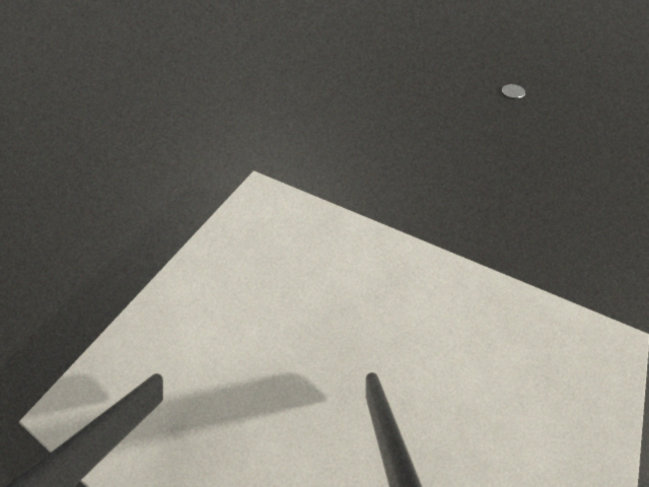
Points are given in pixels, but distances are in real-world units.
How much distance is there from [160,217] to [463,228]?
0.195m

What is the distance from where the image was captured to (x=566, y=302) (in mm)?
157

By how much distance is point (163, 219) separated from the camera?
0.226 m

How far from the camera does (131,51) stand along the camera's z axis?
0.351 m

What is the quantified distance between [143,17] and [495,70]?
1.256 feet

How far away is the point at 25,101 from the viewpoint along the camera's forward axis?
0.309 metres

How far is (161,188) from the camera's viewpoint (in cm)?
24.2

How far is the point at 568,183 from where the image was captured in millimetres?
227

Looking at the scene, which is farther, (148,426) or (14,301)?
(14,301)

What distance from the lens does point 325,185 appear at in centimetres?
23.6

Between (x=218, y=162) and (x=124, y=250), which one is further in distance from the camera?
(x=218, y=162)

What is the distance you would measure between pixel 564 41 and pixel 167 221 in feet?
1.264

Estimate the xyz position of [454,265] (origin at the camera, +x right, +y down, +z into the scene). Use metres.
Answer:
(0.065, 0.011, 0.170)

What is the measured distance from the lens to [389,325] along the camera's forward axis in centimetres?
15.5

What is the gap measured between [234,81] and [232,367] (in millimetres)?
262

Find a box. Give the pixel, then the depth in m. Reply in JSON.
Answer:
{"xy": [306, 345], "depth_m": 0.152}

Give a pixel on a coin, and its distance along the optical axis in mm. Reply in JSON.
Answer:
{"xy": [513, 91], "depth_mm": 281}

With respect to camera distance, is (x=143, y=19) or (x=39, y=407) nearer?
(x=39, y=407)

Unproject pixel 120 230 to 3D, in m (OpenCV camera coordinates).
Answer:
(-0.133, -0.008, 0.223)
